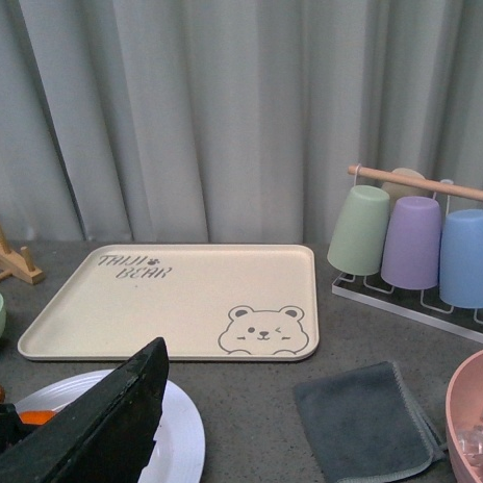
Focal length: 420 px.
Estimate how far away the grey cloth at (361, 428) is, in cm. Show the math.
Real size ~ 12.3 cm
Edge pixels: (309, 442), (423, 412)
Apparent size = sqrt((423 - 309)**2 + (442 - 412)**2) = 118 px
Distance from the camera = focal length * real size / apparent size = 420 * 12.3 / 118 = 43.8 cm
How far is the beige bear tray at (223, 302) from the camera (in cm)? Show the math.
Real size ~ 38.9 cm
Edge pixels: (50, 302), (315, 302)
Apparent size = 315 - 50 = 265 px
Distance from the camera = focal length * real size / apparent size = 420 * 38.9 / 265 = 61.7 cm
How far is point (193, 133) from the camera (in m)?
0.68
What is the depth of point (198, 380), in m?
0.49
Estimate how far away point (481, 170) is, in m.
0.70
